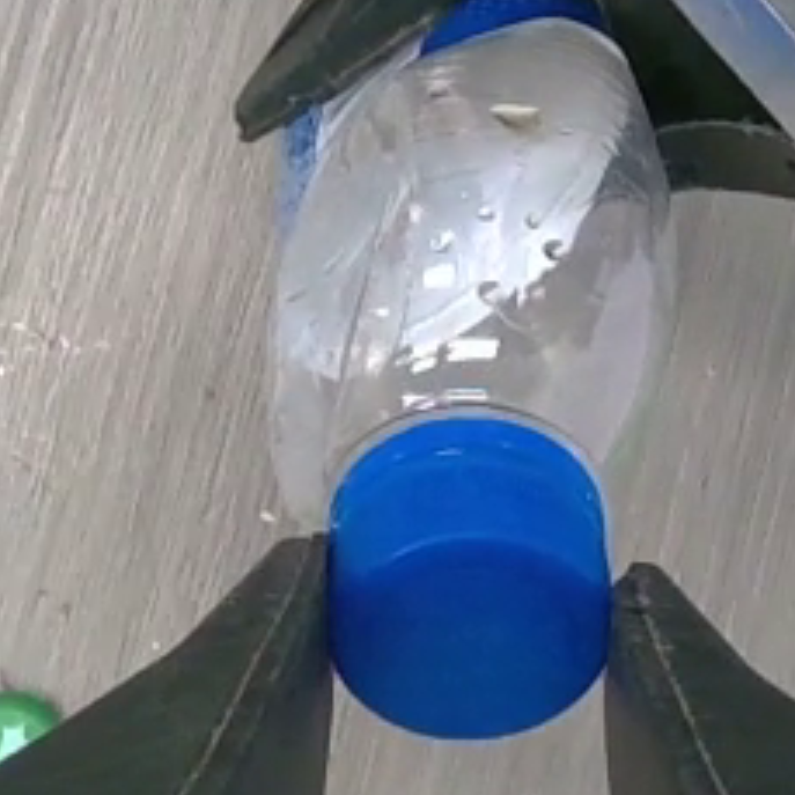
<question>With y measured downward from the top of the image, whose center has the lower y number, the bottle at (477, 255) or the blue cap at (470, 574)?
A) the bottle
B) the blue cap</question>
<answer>A</answer>
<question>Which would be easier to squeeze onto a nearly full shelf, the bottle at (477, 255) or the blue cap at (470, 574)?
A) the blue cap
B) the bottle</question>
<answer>A</answer>
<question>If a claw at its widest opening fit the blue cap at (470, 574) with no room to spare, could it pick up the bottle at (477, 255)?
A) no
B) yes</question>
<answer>A</answer>
